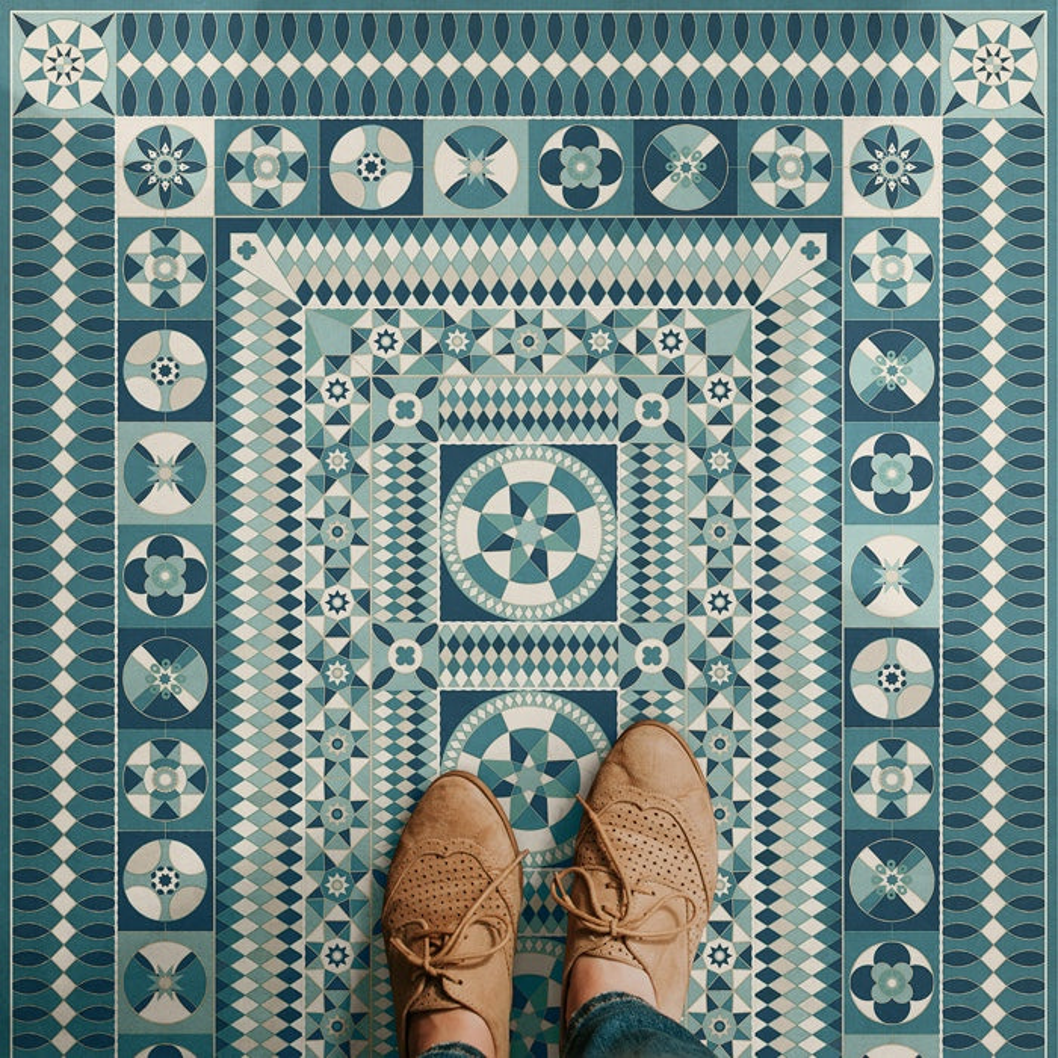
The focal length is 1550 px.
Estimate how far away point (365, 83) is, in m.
1.08
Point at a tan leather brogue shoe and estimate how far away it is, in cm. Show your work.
Pixel: (643, 863)
Endpoints: (652, 721), (658, 1005)
Apparent span = sqrt((658 - 652)^2 + (1005 - 721)^2) = 284 px
Actual span ≈ 19.8 cm
Distance = focal length * actual span / apparent span = 1550 * 19.8 / 284 = 108.1 cm
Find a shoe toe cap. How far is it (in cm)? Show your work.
Pixel: (461, 816)
Endpoints: (419, 800), (513, 838)
Apparent span = sqrt((513 - 419)^2 + (838 - 800)^2) = 101 px
Actual span ≈ 7.0 cm
Distance = focal length * actual span / apparent span = 1550 * 7.0 / 101 = 107.4 cm
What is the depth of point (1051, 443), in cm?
108.7
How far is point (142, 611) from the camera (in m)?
1.09
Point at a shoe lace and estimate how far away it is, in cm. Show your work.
Pixel: (624, 897)
Endpoints: (563, 868), (674, 937)
Apparent span = sqrt((674 - 563)^2 + (937 - 868)^2) = 131 px
Actual span ≈ 9.1 cm
Distance = focal length * actual span / apparent span = 1550 * 9.1 / 131 = 107.7 cm
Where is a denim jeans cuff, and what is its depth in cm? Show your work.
Pixel: (596, 1005)
Endpoints: (566, 1027), (629, 993)
Apparent span = sqrt((629 - 566)^2 + (1027 - 993)^2) = 72 px
Actual span ≈ 4.7 cm
Distance = focal length * actual span / apparent span = 1550 * 4.7 / 72 = 101.2 cm
